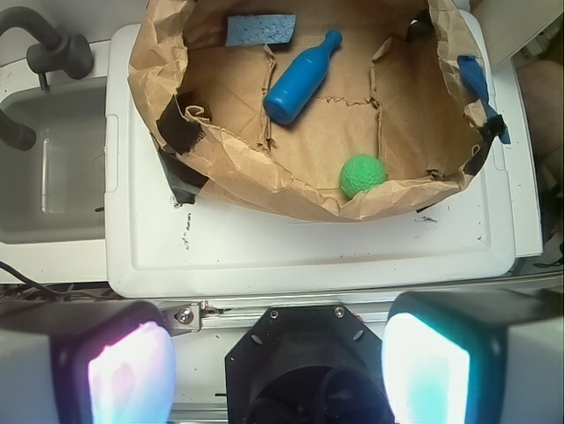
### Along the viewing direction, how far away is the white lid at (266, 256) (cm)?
Around 29.0 centimetres

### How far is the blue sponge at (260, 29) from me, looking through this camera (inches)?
Around 11.2 inches

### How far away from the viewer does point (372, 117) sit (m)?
Around 0.293 metres

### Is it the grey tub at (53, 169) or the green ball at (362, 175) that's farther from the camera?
The grey tub

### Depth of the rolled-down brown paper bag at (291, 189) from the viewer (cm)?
Around 16.4 centimetres

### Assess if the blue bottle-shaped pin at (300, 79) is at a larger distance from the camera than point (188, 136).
Yes

